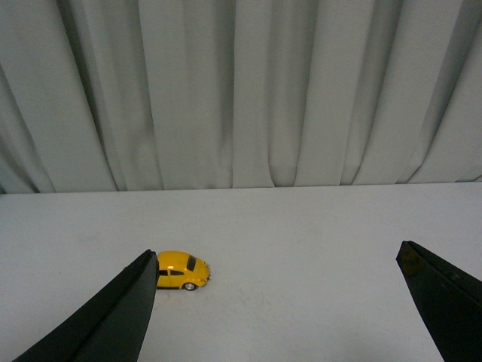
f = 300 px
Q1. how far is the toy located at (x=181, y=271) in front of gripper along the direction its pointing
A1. 184 millimetres.

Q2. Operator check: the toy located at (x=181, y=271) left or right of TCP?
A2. Left.

